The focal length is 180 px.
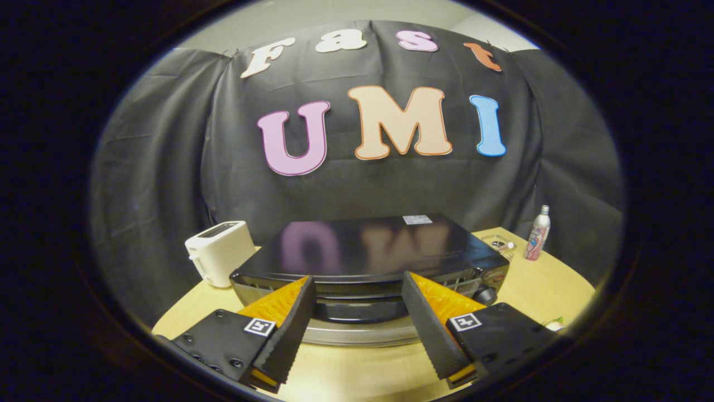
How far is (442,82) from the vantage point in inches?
20.10

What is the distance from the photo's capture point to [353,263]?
0.197m

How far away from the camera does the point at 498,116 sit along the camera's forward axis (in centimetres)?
53.1

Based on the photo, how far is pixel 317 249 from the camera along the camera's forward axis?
0.783 ft

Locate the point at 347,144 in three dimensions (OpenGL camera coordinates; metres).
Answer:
(-0.049, 0.258, -0.605)

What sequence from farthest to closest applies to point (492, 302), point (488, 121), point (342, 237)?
1. point (488, 121)
2. point (342, 237)
3. point (492, 302)

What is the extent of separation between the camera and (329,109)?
56.6 cm

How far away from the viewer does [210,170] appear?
0.618 m

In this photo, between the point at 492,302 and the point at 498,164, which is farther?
the point at 498,164

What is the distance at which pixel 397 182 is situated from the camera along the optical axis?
63.8cm

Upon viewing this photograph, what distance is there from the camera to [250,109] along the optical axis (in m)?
0.567

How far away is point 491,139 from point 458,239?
0.646m

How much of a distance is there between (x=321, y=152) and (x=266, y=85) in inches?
18.72

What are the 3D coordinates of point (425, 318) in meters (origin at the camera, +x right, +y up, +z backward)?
(0.037, -0.072, -0.082)

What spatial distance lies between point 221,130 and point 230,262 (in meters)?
0.671

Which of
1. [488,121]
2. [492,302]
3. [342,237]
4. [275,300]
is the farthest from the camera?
[488,121]

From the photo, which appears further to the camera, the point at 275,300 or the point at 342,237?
the point at 342,237

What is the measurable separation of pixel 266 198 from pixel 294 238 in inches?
19.78

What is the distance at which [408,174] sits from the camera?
0.628 m

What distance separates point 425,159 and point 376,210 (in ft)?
0.921

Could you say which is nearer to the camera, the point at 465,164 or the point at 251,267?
the point at 251,267

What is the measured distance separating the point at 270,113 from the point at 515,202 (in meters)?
1.168

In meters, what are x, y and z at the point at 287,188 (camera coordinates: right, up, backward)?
(-0.287, 0.087, -0.669)
